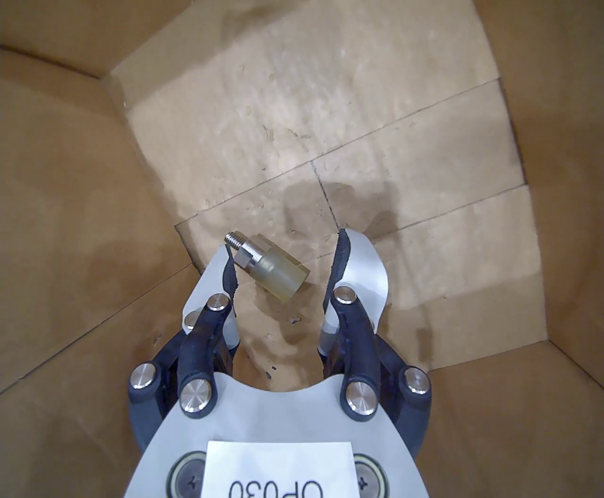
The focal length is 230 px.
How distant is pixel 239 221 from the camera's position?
1.579 feet
